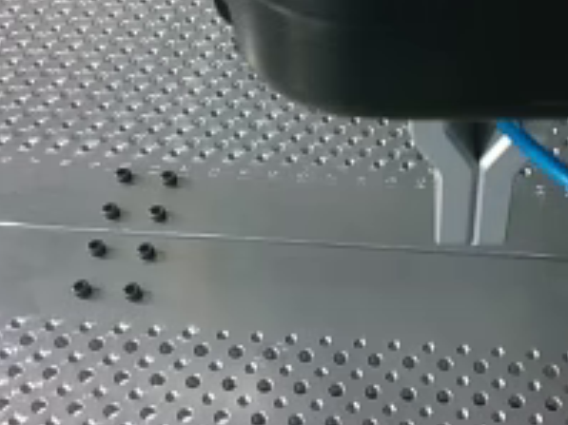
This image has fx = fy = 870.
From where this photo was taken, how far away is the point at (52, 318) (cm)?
It's about 53.3 centimetres away.
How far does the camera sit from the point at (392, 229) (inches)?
I'd say 21.6 inches.
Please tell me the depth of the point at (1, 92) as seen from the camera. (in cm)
Depth: 66.0 centimetres.
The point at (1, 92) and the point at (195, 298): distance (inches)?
It's about 9.4 inches.
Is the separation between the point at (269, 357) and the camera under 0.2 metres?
no
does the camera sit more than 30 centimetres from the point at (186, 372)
yes
